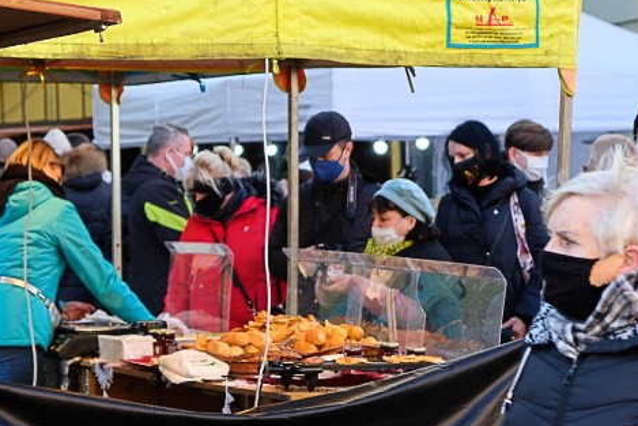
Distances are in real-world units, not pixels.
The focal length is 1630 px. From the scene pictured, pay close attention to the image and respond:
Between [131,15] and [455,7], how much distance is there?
1454 millimetres

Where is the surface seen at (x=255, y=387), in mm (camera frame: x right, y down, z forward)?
(-255, 696, 6518)

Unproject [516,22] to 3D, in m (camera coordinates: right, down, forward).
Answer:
(0.86, -0.83, 7.10)

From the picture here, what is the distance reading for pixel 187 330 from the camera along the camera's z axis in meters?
8.35

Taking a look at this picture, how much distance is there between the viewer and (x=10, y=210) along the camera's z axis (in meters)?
7.61

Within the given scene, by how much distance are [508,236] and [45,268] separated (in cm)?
222

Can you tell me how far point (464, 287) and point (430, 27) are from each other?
3.70 ft

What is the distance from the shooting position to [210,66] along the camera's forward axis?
9.97m

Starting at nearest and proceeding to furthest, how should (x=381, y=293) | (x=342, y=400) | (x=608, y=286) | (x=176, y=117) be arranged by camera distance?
(x=608, y=286) < (x=342, y=400) < (x=381, y=293) < (x=176, y=117)

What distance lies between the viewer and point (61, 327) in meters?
7.98

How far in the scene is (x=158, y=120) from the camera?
15523mm

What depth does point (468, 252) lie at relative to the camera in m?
8.04

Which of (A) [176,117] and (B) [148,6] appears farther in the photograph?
(A) [176,117]

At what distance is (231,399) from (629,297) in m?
3.67

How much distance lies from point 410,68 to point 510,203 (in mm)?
829

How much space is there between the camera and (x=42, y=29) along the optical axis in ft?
16.4

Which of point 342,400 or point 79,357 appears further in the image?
point 79,357

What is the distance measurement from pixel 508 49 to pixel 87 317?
111 inches

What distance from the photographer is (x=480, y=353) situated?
6190 millimetres

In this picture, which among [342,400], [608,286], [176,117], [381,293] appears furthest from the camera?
[176,117]

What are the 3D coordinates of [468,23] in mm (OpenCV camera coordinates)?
(644, -814, 7015)

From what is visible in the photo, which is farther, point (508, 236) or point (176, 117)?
point (176, 117)

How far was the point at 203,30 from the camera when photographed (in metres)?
6.50
